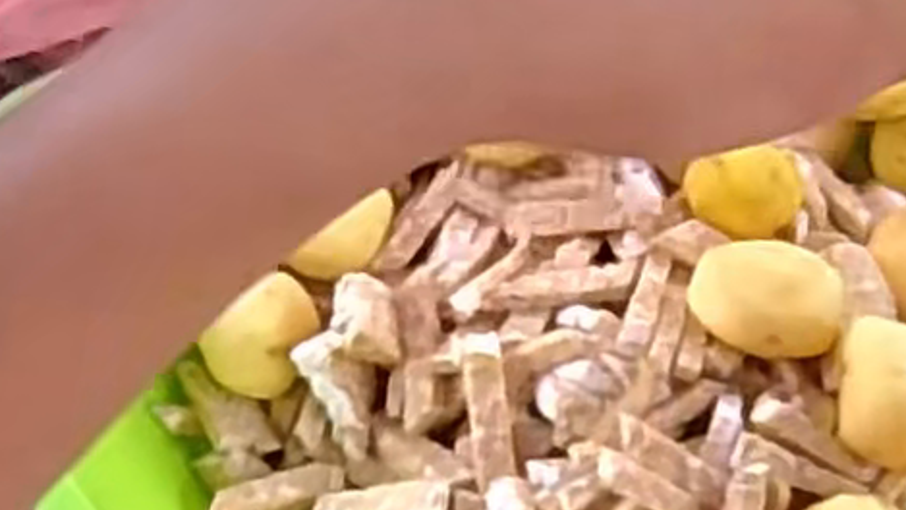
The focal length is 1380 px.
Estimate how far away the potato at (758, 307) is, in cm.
32.2
